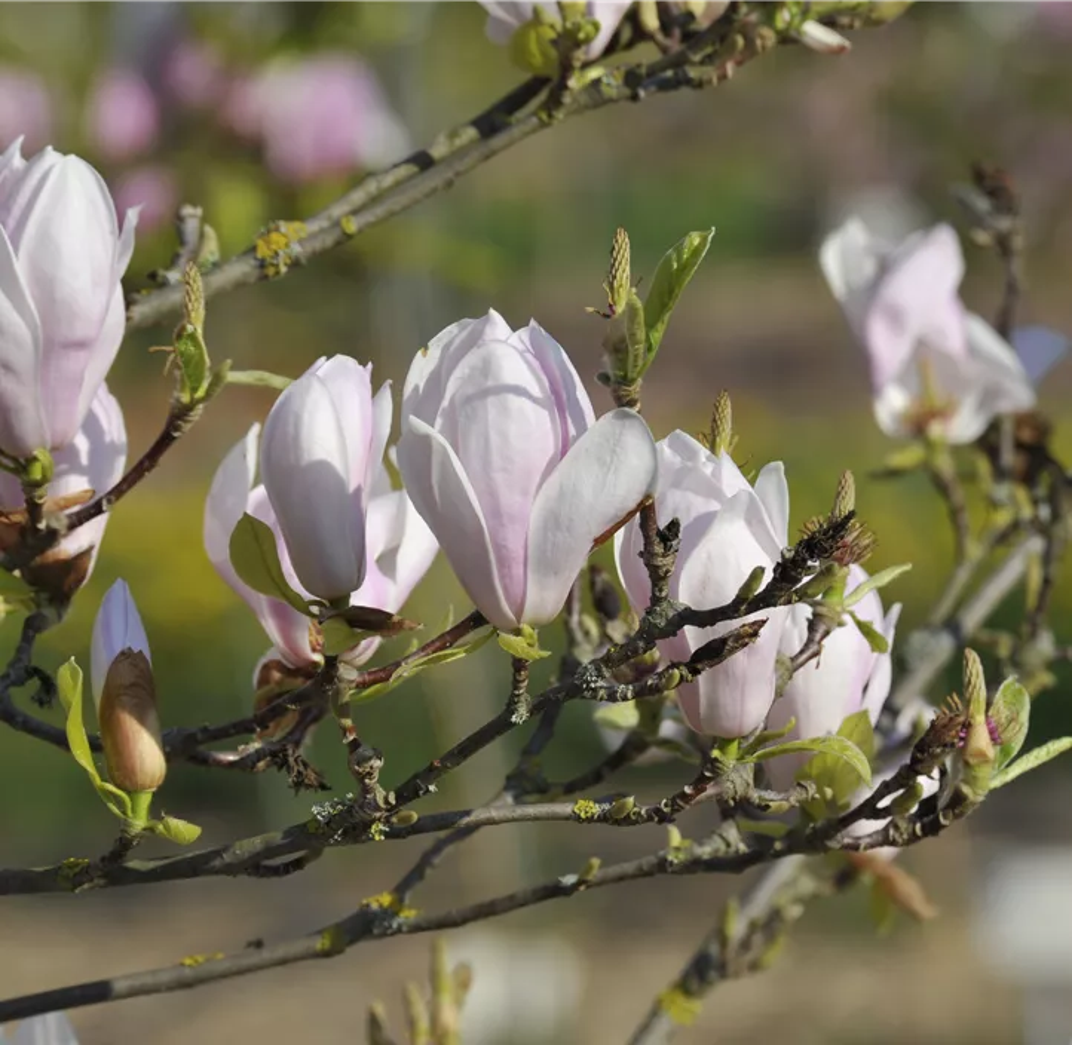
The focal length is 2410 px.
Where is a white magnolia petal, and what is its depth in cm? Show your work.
Position in the image: (314, 489)
Edges: (293, 385), (334, 595)
Size in the image = sqrt((334 - 293)^2 + (595 - 385)^2) = 214 px
Actual size: about 5.5 cm
Distance from the camera = focal length * actual size / size in the image = 2410 * 5.5 / 214 = 61.9 cm
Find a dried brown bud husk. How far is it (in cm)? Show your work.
Position in the image: (131, 725)
Edges: (125, 650), (137, 790)
Size in the image = sqrt((137 - 125)^2 + (790 - 650)^2) = 141 px
Actual size: about 3.7 cm
Distance from the camera = focal length * actual size / size in the image = 2410 * 3.7 / 141 = 63.2 cm
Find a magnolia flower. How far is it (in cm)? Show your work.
Position in the image: (517, 463)
Edges: (472, 321), (556, 615)
Size in the image = sqrt((556 - 472)^2 + (615 - 321)^2) = 306 px
Actual size: about 7.6 cm
Distance from the camera = focal length * actual size / size in the image = 2410 * 7.6 / 306 = 59.9 cm
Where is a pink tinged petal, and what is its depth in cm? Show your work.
Position in the image: (504, 449)
Edges: (492, 342), (518, 618)
Size in the image = sqrt((518 - 492)^2 + (618 - 342)^2) = 277 px
Actual size: about 6.9 cm
Distance from the camera = focal length * actual size / size in the image = 2410 * 6.9 / 277 = 60.0 cm
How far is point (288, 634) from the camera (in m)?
0.693
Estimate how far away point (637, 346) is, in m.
0.561
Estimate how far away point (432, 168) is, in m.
0.810
